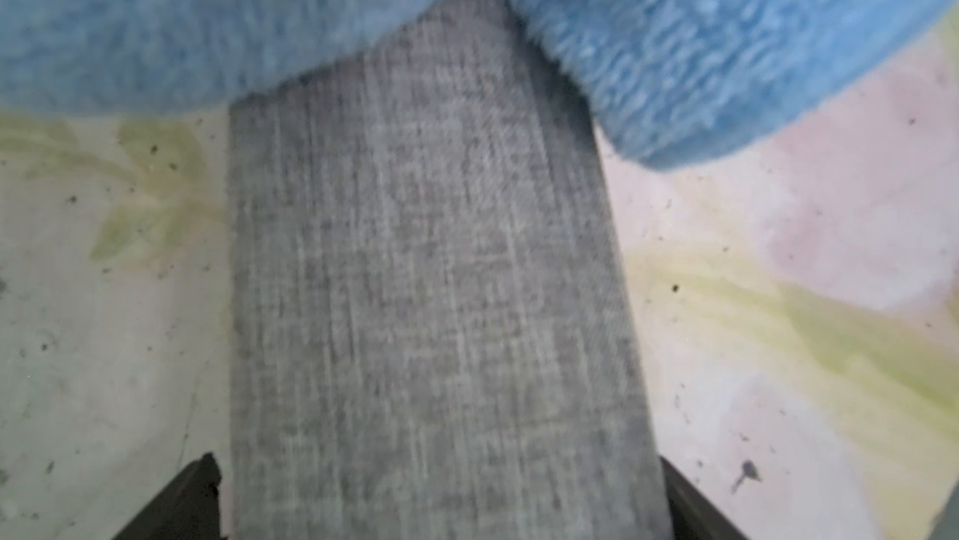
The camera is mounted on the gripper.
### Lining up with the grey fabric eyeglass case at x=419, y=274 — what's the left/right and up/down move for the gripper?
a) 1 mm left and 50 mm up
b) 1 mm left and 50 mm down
a

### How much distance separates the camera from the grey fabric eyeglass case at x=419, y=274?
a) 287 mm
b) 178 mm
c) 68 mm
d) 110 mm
c

